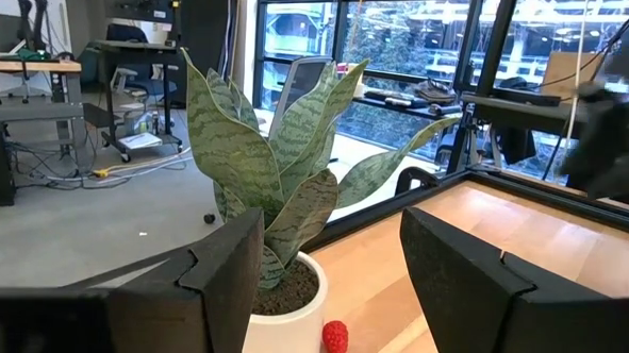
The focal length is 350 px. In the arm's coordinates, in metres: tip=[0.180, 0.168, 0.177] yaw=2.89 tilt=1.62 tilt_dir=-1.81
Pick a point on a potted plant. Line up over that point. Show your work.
Potted plant: at (266, 183)
Where the gripper would land: below the image
Offset right in the image: about -0.029 m
Offset up in the image: about 0.095 m
Image right, in the arm's axes = (cos(yaw), sin(yaw)) = (cos(2.89), sin(2.89)) = (-0.969, 0.249)
Image up, in the arm's axes = (-sin(yaw), cos(yaw)) = (-0.249, -0.969)
Move = offset right * image right + offset up * image up = -0.029 * (-0.969, 0.249) + 0.095 * (-0.249, -0.969) = (0.004, -0.099) m
Goal = tip + move = (0.180, 0.168) + (0.004, -0.099) = (0.184, 0.069) m
Distance to move = sqrt(0.004^2 + (-0.099)^2) = 0.099 m
Lined up already (within 0.02 m)? 0.099 >= 0.02, so no
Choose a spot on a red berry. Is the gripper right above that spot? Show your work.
Red berry: at (334, 337)
Where the gripper would land: below the image
Offset right in the image: about 0.040 m
Offset up in the image: about 0.147 m
Image right, in the arm's axes = (cos(yaw), sin(yaw)) = (cos(2.89), sin(2.89)) = (-0.969, 0.249)
Image up, in the arm's axes = (-sin(yaw), cos(yaw)) = (-0.249, -0.969)
Move = offset right * image right + offset up * image up = 0.040 * (-0.969, 0.249) + 0.147 * (-0.249, -0.969) = (-0.075, -0.132) m
Goal = tip + move = (0.180, 0.168) + (-0.075, -0.132) = (0.105, 0.036) m
Distance to move = sqrt((-0.075)^2 + (-0.132)^2) = 0.152 m
Lined up (within 0.02 m)? 0.152 >= 0.02, so no
